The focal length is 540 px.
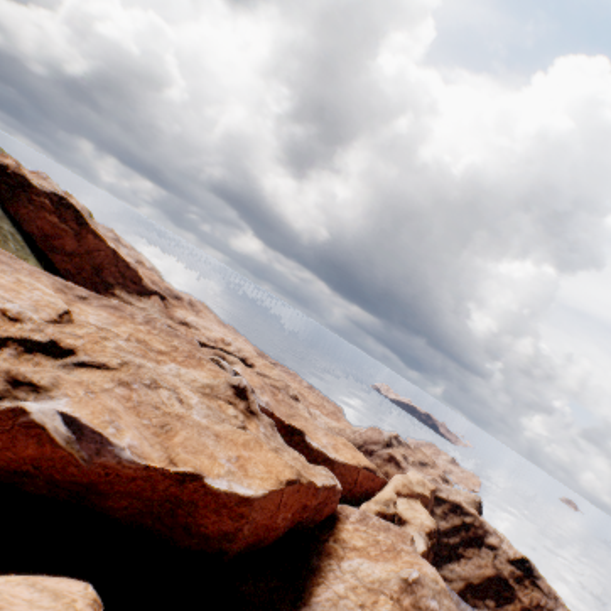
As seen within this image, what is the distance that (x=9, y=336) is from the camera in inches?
1538

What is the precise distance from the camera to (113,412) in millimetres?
35699

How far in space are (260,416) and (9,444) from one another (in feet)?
106

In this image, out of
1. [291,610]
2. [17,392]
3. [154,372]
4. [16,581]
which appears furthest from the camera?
[154,372]

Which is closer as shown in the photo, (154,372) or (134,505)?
(134,505)

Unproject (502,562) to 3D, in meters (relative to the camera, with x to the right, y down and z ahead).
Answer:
(28.15, 37.02, 70.97)

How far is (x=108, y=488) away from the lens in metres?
33.3

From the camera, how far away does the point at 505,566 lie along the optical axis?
7053 cm

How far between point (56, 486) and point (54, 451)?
4.13 metres

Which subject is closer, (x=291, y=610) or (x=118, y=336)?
(x=291, y=610)

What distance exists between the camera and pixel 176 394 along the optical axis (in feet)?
154

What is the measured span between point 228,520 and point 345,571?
1746 cm

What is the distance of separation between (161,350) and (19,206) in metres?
26.2

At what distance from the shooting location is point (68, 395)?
33.5 meters

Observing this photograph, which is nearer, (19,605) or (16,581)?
(19,605)

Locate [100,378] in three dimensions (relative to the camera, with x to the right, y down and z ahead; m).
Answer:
(-14.25, 5.55, 39.46)

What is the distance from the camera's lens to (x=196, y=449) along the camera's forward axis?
40.1m

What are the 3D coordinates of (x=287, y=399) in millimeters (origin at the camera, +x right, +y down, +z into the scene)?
(-2265, 14444, 79452)

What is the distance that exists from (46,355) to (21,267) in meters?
18.6

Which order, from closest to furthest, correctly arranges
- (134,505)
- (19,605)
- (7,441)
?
(19,605) → (7,441) → (134,505)

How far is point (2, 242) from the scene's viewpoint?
60.9 meters

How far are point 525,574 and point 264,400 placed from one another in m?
44.0

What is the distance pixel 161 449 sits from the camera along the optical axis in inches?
1458
